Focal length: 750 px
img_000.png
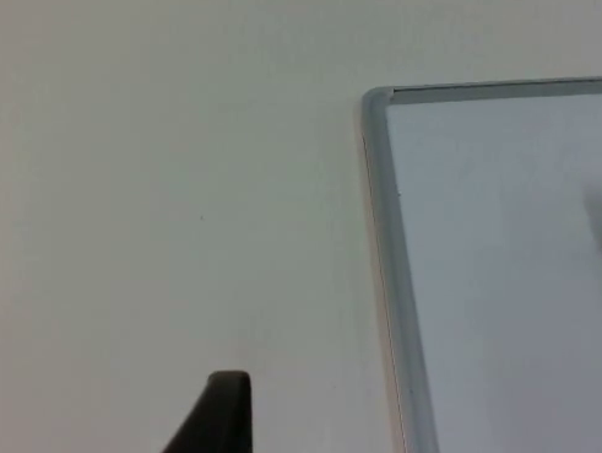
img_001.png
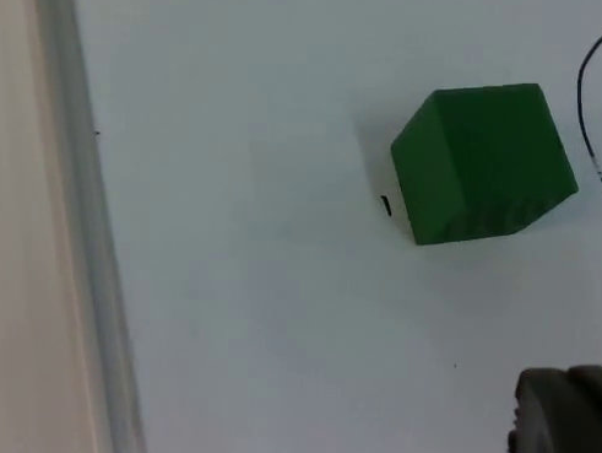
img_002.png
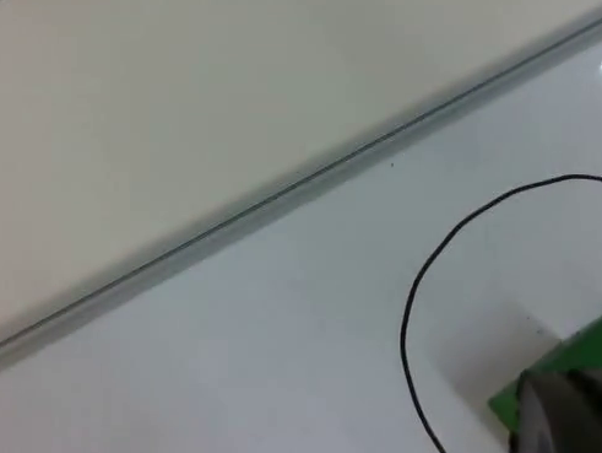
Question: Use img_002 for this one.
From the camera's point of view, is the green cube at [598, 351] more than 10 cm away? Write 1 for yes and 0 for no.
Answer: 1

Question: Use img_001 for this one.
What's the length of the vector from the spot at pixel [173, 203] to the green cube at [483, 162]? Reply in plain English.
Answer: The spot at pixel [173, 203] and the green cube at [483, 162] sit about 12.7 cm from each other.

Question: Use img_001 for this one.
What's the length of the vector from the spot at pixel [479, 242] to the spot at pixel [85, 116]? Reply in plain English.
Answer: The straight-line distance between the spot at pixel [479, 242] and the spot at pixel [85, 116] is 18.3 cm.

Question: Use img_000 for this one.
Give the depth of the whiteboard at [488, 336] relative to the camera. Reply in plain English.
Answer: The whiteboard at [488, 336] appears at a camera distance of 43.5 cm.

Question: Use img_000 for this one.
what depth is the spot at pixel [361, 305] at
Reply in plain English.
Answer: From the lens, the spot at pixel [361, 305] is about 44.8 cm away.

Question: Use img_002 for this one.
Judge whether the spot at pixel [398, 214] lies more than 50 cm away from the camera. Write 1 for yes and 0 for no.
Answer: 0

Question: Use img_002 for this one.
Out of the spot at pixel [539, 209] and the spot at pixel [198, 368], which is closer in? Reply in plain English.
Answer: Comparing how far the spot at pixel [539, 209] and the spot at pixel [198, 368] are from the camera, the nearer is the spot at pixel [198, 368].

